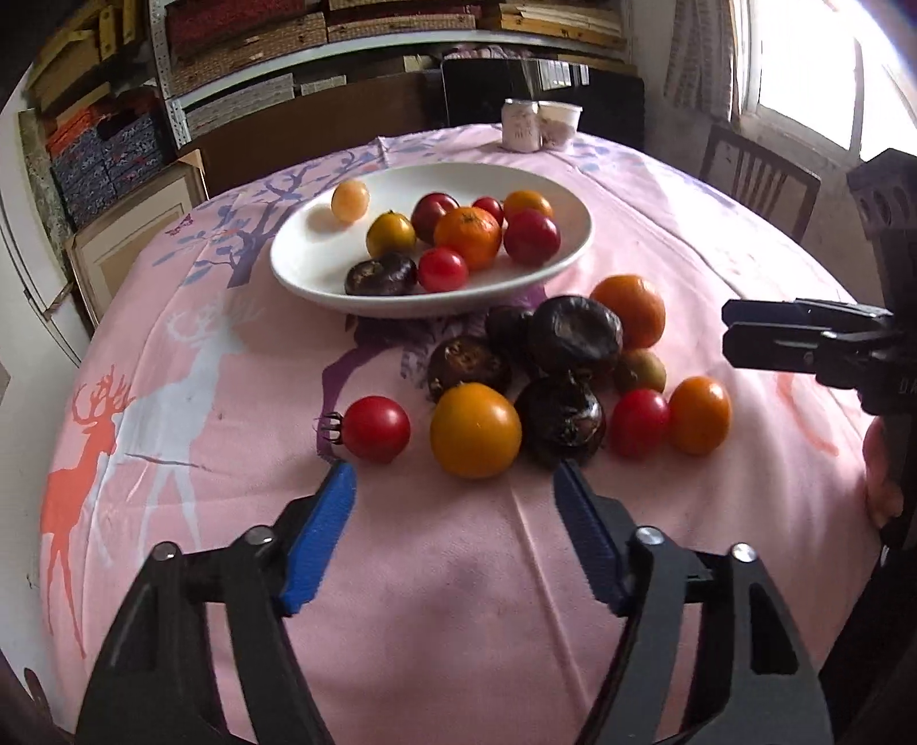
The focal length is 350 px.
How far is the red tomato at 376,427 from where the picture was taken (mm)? Looks like 142 mm.
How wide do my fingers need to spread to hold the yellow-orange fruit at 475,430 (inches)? Roughly 1.4 in.
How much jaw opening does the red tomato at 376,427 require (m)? Best guess: 0.030 m.
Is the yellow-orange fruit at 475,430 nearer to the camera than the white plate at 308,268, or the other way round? Pretty sure it's the yellow-orange fruit.
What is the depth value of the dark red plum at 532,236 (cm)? 20.9 cm from the camera.
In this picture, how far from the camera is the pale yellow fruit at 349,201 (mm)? Somewhere near 277 mm.
